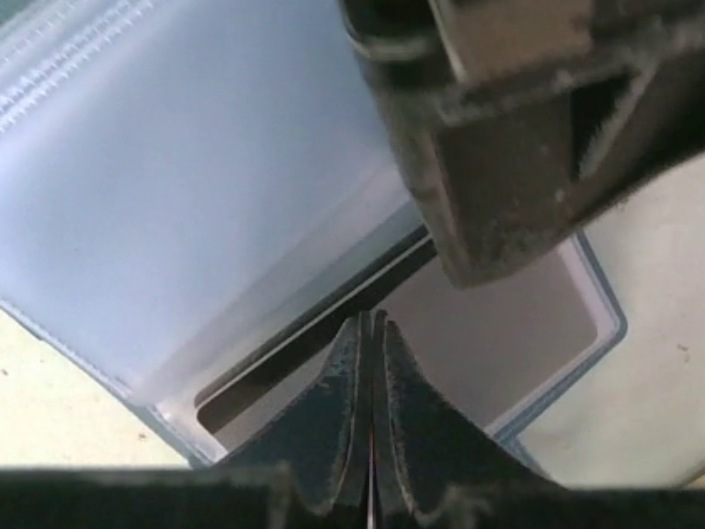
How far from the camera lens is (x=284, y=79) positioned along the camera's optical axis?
13.3 centimetres

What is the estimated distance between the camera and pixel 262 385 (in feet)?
0.518

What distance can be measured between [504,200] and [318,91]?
0.049 metres

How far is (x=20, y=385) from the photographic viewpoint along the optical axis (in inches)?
5.72

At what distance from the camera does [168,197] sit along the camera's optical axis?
0.446 ft

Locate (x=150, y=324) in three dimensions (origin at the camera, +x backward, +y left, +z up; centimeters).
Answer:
(-14.6, 4.0, -1.2)

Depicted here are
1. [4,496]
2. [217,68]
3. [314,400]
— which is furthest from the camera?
[217,68]

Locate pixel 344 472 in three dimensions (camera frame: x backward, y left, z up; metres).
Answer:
(-0.076, 0.001, -0.022)

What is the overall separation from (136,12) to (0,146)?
32mm

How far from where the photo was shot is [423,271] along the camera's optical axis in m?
0.159

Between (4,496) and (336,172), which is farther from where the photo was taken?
(336,172)

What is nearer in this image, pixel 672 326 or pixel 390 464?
pixel 390 464

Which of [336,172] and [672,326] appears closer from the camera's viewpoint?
[336,172]

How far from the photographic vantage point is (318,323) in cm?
15.7

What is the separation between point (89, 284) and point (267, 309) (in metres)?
0.035

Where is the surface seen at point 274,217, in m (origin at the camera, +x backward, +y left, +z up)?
(-0.144, 0.015, 0.009)

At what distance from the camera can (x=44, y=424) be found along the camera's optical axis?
150mm

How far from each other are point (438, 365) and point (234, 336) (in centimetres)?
4.9

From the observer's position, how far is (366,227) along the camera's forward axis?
15.1cm

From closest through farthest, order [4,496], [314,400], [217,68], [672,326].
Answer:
1. [4,496]
2. [314,400]
3. [217,68]
4. [672,326]

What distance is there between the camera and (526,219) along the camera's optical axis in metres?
0.109
